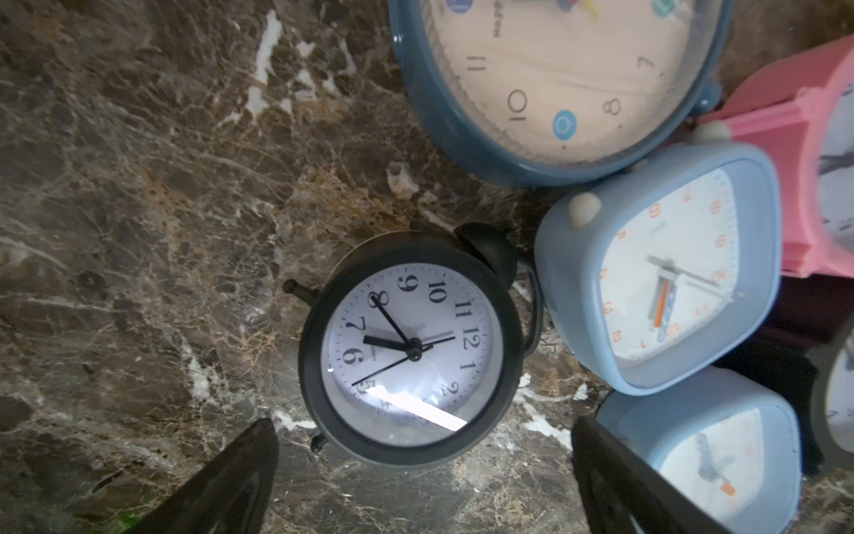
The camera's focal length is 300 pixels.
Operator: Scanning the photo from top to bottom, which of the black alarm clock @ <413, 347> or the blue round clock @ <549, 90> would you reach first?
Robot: the blue round clock
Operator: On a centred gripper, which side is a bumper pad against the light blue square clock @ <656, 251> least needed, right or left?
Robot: left
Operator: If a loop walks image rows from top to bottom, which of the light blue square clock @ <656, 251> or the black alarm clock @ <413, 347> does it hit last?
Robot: the black alarm clock
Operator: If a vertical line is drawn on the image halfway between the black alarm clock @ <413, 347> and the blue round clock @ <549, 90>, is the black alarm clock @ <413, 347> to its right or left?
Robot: left
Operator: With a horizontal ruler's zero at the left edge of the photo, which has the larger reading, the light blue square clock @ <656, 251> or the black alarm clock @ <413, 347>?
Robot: the light blue square clock
